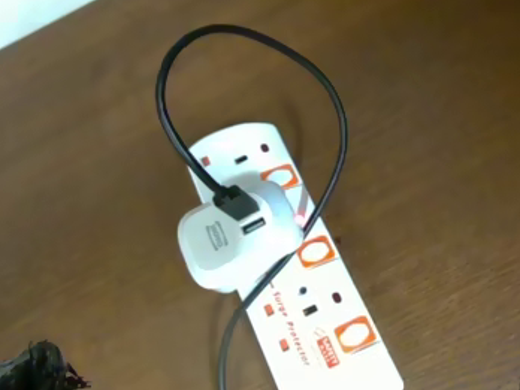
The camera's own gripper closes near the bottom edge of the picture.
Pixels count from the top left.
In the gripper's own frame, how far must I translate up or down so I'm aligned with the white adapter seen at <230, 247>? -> 6.7 cm down
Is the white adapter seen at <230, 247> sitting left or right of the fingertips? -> Left
